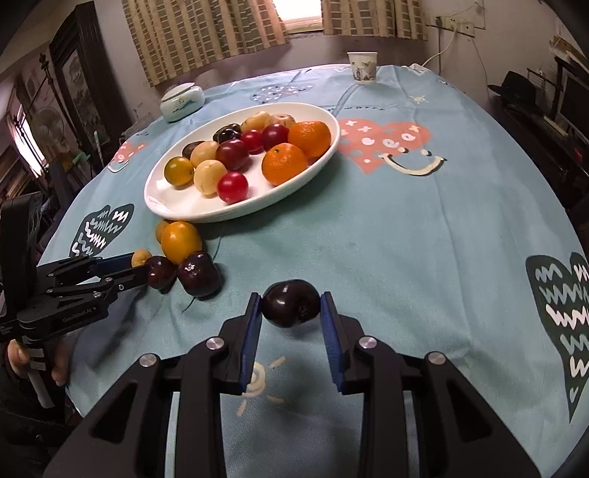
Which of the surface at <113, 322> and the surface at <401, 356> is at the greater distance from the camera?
the surface at <113, 322>
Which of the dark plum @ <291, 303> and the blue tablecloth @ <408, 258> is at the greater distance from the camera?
the blue tablecloth
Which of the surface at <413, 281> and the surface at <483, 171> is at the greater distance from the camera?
the surface at <483, 171>
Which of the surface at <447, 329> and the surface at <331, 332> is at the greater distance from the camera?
the surface at <447, 329>
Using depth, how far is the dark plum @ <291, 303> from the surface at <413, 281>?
about 9.3 cm
